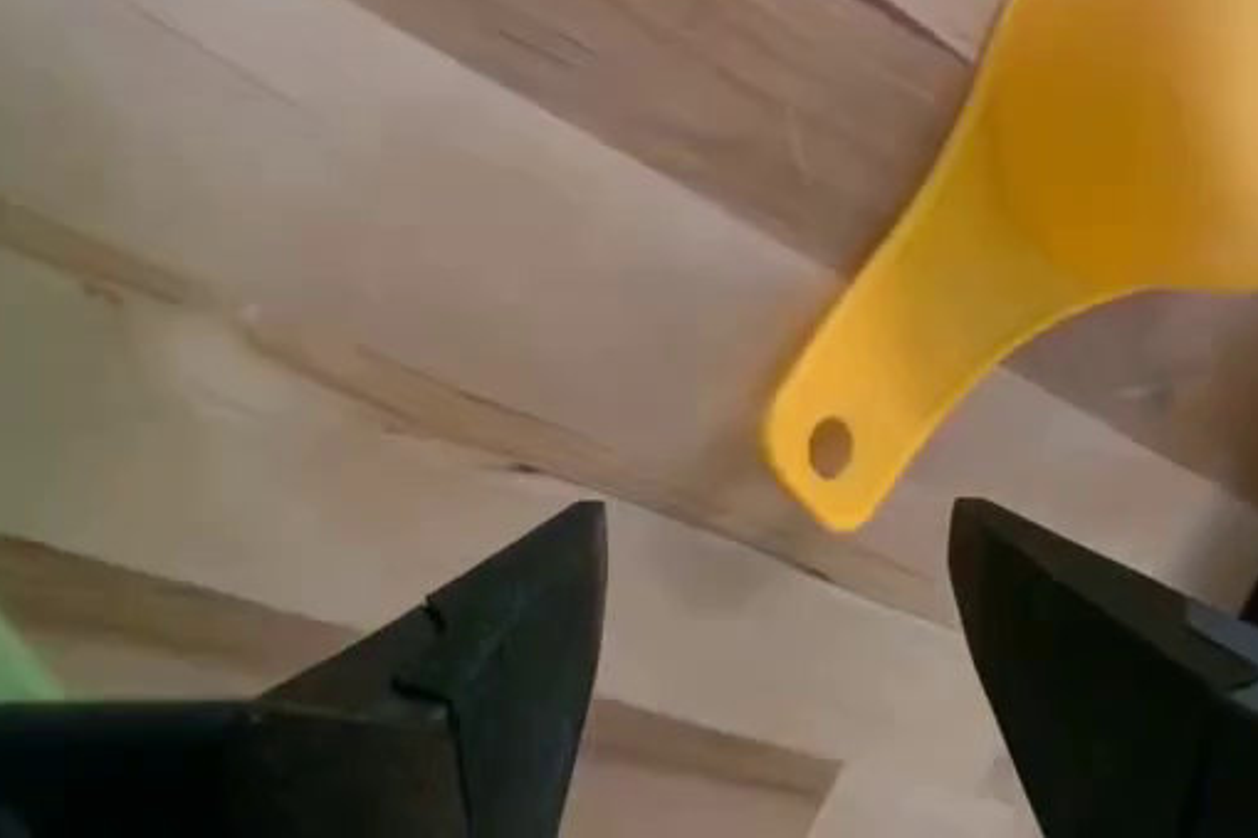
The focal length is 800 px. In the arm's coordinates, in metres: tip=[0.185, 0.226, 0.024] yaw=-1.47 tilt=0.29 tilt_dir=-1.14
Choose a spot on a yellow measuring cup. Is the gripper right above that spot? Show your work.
Yellow measuring cup: pixel (1194, 144)
Going straight down, the gripper lands at: (717, 452)
Offset right in the image ≈ 0.064 m
Offset up in the image ≈ 0.052 m
Image right, in the arm's axes = (cos(yaw), sin(yaw)) = (cos(-1.47), sin(-1.47)) = (0.101, -0.995)
Image up, in the arm's axes = (-sin(yaw), cos(yaw)) = (0.995, 0.101)
Move = offset right · image right + offset up · image up = 0.064 · (0.101, -0.995) + 0.052 · (0.995, 0.101) = (0.058, -0.058) m
Goal = tip + move = (0.185, 0.226) + (0.058, -0.058) = (0.243, 0.168) m
Distance to move = √(0.058² + (-0.058)²) = 0.082 m
Lined up (within 0.02 m)? 0.082 ≥ 0.02, so no
